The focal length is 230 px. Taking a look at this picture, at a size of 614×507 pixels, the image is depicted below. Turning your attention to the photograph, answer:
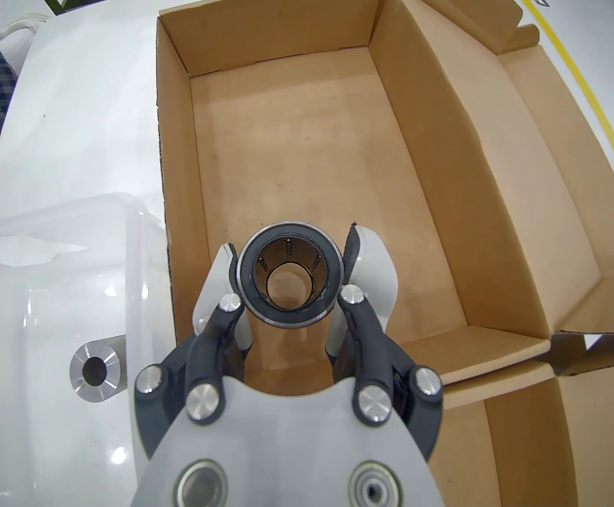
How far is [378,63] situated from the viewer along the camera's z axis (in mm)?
229

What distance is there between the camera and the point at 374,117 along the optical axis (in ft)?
0.731

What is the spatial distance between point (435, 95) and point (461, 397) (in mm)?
207

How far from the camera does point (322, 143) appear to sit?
0.718 feet

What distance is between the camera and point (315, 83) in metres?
0.234

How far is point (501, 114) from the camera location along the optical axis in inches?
7.24

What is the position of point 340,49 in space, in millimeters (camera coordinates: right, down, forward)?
(51, -220, 242)

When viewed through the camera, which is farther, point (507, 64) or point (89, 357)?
point (507, 64)

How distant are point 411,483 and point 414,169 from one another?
0.733ft

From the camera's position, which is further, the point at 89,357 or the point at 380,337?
the point at 89,357

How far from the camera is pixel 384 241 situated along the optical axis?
0.645 ft

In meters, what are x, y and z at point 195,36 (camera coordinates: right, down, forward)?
(-0.094, -0.200, 0.204)

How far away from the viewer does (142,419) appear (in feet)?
0.202

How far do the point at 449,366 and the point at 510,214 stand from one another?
0.100m

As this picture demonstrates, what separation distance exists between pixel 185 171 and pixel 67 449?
0.841ft

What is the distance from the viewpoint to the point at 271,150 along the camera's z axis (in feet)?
0.720

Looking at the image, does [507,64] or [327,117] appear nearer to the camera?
[327,117]

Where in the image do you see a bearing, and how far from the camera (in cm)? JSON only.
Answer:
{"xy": [244, 277], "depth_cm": 10.7}
